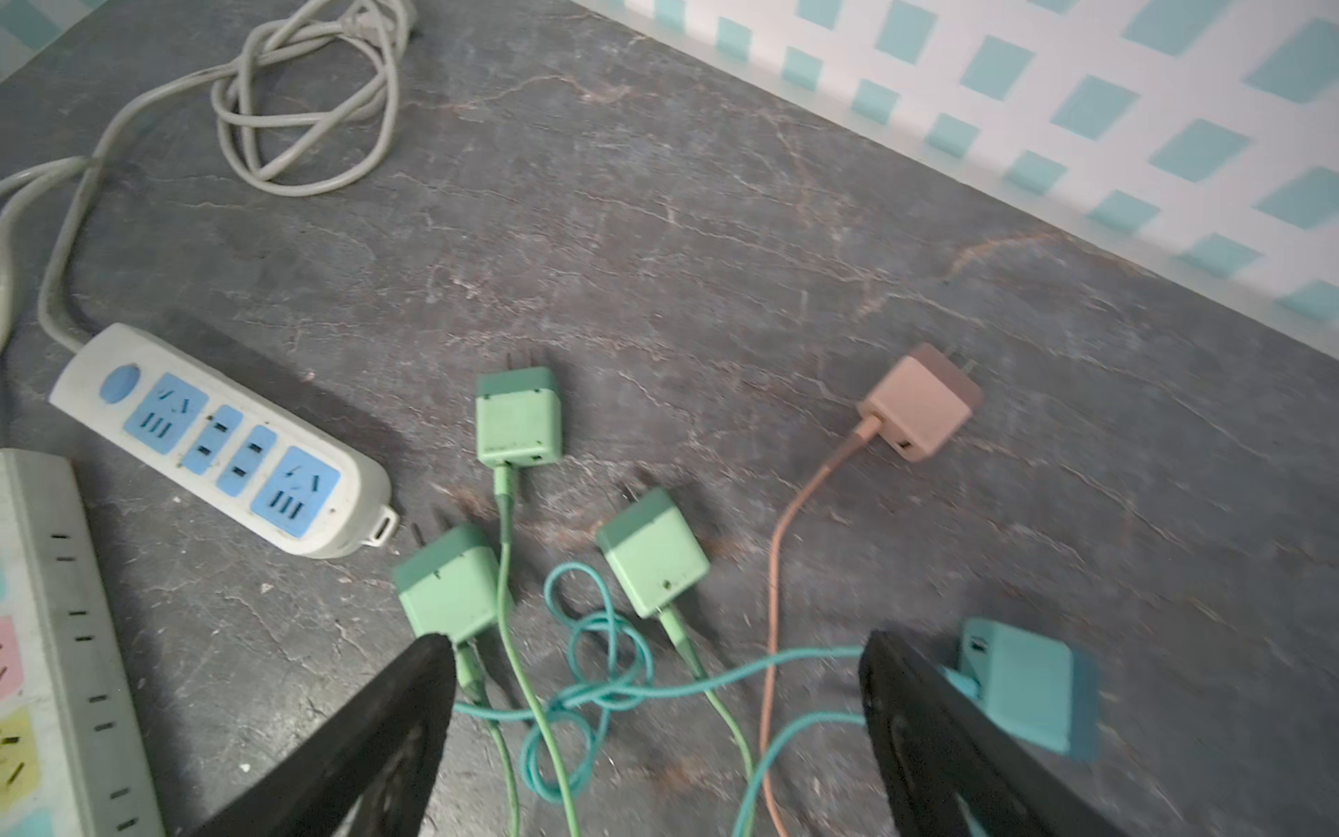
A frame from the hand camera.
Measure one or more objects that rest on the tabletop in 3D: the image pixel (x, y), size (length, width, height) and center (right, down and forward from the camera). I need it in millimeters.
- white power strip: [300, 488]; [196, 54, 32]; [-238, 12, 251] mm

